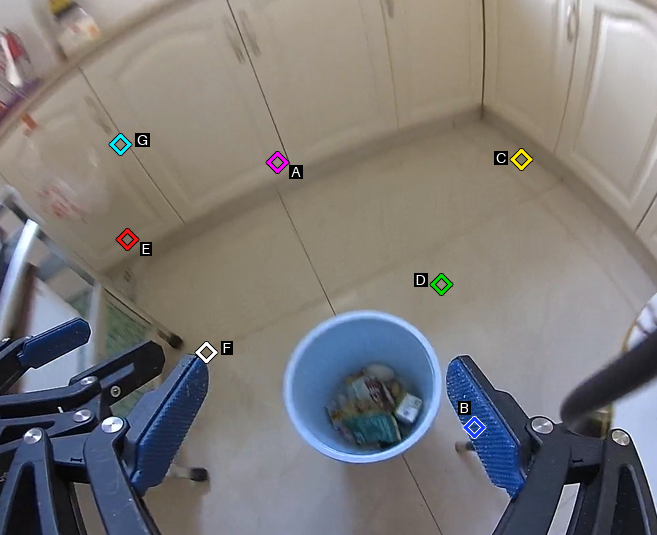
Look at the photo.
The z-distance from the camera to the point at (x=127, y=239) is 967 mm.
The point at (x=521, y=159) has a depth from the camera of 982 mm.
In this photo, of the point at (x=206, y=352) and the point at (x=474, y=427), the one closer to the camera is the point at (x=474, y=427).
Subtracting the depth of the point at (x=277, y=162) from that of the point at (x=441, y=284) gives -235 mm.
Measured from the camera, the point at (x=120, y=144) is 726 mm away.
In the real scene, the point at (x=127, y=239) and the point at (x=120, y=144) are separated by 370 mm, point to point.
